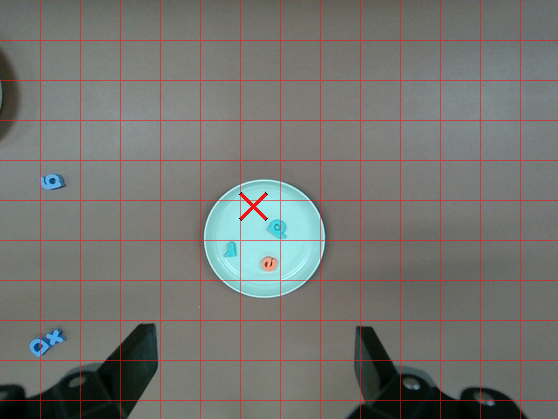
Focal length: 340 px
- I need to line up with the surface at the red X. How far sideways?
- left 3.2cm
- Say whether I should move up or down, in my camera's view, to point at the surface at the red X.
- up
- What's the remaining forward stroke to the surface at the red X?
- 40.5cm
